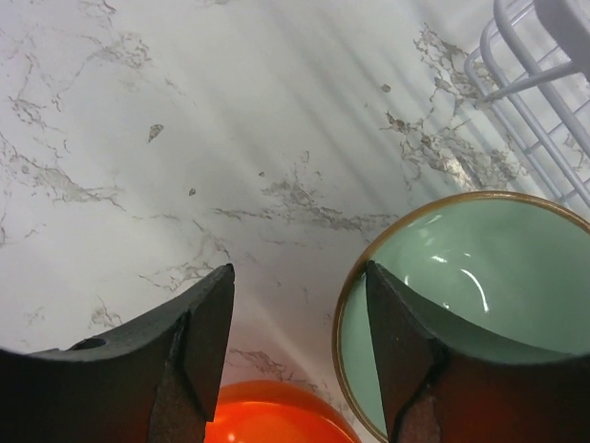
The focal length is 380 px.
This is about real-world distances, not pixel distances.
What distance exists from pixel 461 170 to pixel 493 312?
0.075 m

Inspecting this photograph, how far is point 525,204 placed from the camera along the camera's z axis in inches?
5.47

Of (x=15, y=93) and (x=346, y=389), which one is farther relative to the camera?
(x=15, y=93)

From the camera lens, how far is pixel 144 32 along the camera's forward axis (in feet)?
0.649

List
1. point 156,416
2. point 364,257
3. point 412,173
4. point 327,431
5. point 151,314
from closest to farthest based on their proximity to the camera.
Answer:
point 156,416
point 151,314
point 364,257
point 327,431
point 412,173

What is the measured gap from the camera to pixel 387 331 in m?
0.108

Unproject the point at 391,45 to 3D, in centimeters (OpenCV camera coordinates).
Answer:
(5.0, -9.1, 19.2)

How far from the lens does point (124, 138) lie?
206 millimetres

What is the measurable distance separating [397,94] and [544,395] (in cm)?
17.7

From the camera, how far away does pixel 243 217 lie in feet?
0.684

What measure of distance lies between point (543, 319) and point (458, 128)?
0.103 metres

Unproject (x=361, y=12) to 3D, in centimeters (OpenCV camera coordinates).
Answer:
(3.4, -10.7, 19.1)

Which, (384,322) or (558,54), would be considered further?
(558,54)

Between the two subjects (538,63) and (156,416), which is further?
(538,63)

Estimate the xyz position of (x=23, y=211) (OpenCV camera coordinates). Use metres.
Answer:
(-0.155, -0.006, 0.215)

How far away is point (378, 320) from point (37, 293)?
0.206 meters

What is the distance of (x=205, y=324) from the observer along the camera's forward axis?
4.12 inches

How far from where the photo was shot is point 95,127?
0.206 m

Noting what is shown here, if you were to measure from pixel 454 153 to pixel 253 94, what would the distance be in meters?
0.112

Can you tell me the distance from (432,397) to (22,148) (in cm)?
23.8

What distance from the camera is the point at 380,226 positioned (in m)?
0.205

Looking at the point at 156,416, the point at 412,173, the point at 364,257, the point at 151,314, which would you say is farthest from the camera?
the point at 412,173

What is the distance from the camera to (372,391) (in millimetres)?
156
